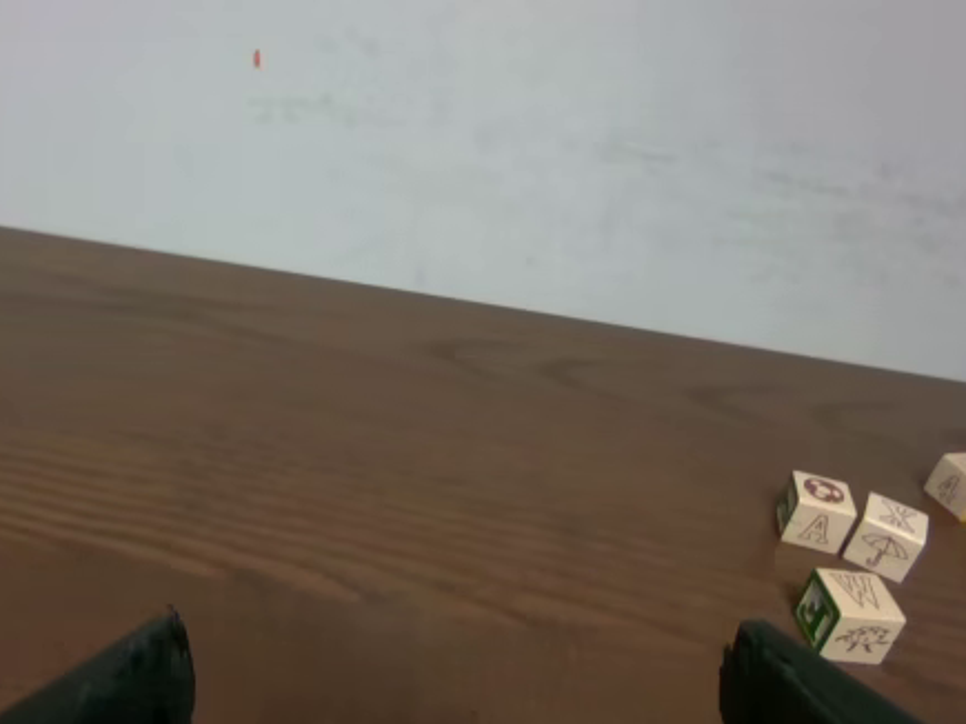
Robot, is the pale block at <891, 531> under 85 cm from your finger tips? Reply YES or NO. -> YES
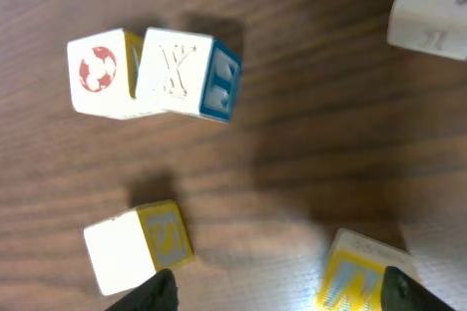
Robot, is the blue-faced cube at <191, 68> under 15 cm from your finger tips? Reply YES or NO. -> YES
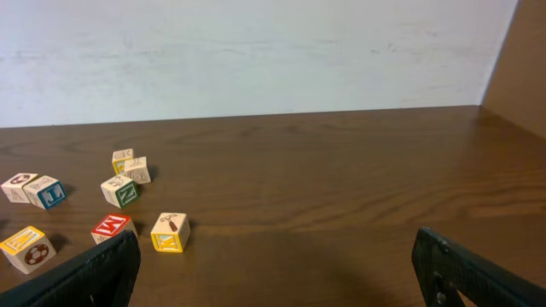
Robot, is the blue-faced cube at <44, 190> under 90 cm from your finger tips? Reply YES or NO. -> YES
